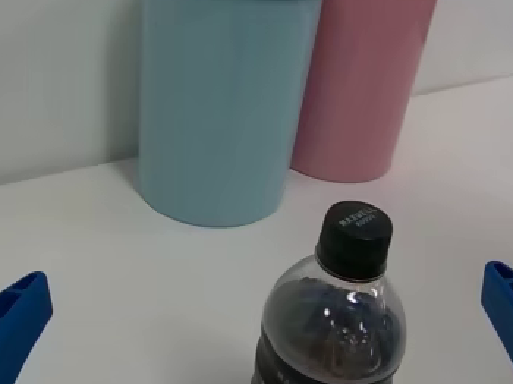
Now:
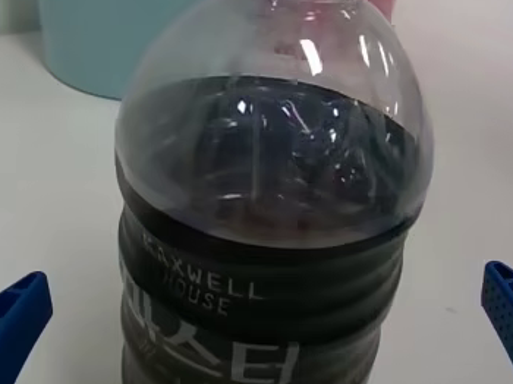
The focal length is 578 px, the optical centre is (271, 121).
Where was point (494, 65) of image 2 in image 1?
[474, 191]
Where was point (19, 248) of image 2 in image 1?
[151, 344]
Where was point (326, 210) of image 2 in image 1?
[360, 369]
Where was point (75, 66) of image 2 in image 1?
[167, 200]
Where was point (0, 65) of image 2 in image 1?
[107, 191]
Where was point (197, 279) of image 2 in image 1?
out of view
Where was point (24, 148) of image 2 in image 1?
[138, 266]
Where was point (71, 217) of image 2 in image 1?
[179, 322]
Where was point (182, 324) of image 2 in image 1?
out of view
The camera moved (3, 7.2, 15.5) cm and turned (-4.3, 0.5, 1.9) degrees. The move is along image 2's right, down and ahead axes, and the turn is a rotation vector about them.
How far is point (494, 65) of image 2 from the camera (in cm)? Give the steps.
Same point in image 1: (474, 191)
Lens distortion: small
Corrected for the turn = (474, 191) rotated by (4.3, -0.5, -1.9) degrees = (469, 141)
Disparity in y = 141 - 65 = 76 px
Pixels from centre = 141 - 121 = 20 px
Depth = (focal length * move down - pixels from centre * move ahead) / disparity = (578 * 7.2 - 20 * 15.5) / 76 = (4161.6 - 310) / 76 = 3851.6 / 76 = 50.7 cm
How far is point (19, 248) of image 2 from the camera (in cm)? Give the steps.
Same point in image 1: (151, 344)
Lens distortion: small
Corrected for the turn = (151, 344) rotated by (4.3, -0.5, -1.9) degrees = (155, 300)
Disparity in x = 155 - 19 = 136 px
Pixels from centre = 155 - 271 = -116 px
Depth = (focal length * move right - pixels from centre * move ahead) / disparity = (578 * 3 - (-116) * 15.5) / 136 = (1734 - (-1798)) / 136 = 3532 / 136 = 26.0 cm
